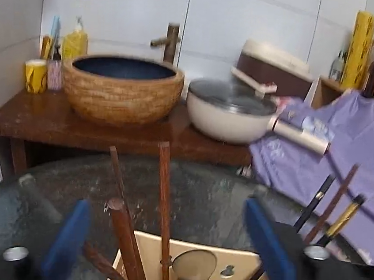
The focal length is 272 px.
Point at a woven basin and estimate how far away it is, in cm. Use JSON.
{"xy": [124, 87], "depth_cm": 68.2}
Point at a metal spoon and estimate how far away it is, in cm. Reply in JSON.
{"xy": [195, 268], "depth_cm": 19.8}
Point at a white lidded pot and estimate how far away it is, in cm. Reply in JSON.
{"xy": [230, 109], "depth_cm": 71.1}
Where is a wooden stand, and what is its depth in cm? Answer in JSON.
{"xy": [45, 122], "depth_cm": 72.2}
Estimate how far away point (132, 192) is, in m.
0.52
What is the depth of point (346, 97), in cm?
92.9
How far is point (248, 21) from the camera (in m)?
1.04
